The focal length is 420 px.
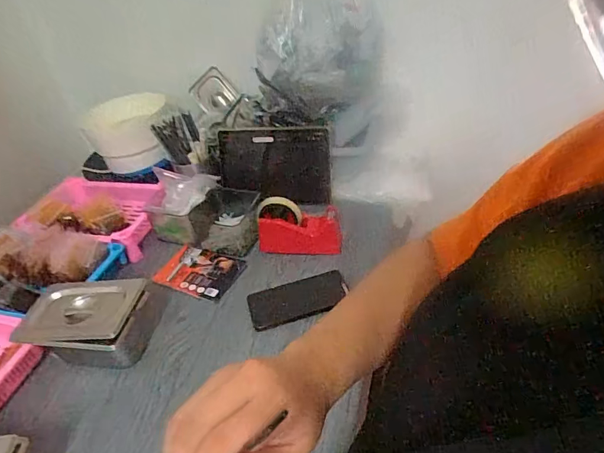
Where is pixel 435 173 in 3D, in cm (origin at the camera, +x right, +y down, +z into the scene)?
(28.9, -11.4, 91.2)

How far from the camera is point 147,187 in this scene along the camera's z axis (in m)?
0.96

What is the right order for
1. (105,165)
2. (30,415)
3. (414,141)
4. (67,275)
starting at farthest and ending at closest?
1. (105,165)
2. (414,141)
3. (67,275)
4. (30,415)

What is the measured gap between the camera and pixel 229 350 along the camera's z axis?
0.66m

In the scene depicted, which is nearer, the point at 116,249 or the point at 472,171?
the point at 116,249

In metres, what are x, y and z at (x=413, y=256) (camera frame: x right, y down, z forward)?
(0.100, 0.027, 0.376)

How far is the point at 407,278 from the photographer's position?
35.9 centimetres

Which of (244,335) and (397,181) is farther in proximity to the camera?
(397,181)

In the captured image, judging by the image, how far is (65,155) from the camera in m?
1.07

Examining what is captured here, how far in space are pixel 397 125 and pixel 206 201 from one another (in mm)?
460

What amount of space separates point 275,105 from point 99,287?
50.3 cm

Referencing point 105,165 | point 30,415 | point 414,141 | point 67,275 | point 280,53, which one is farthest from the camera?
point 105,165

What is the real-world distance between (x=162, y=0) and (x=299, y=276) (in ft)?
1.98

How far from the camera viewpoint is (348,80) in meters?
0.93

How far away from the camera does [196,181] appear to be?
810 millimetres

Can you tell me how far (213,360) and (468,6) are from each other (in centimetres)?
76.5

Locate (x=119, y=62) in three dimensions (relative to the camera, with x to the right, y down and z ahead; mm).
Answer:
(-481, -432, 1113)

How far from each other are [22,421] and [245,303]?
1.173 ft

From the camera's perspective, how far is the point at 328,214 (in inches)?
30.27

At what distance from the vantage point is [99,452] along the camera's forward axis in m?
0.57

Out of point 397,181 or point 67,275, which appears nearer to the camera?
point 67,275

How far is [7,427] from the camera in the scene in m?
0.60

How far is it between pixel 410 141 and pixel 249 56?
424 mm
